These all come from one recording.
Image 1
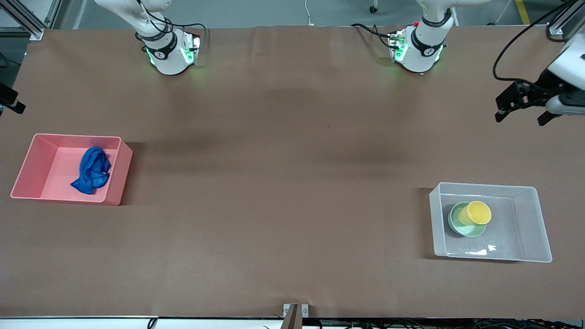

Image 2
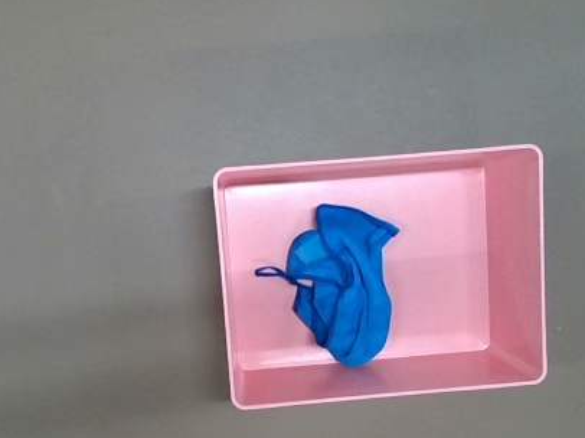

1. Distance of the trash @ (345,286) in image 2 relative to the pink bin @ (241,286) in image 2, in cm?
11.8
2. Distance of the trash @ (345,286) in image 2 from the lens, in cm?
61.9
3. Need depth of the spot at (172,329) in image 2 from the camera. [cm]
63.1
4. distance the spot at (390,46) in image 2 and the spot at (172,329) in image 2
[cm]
40.3
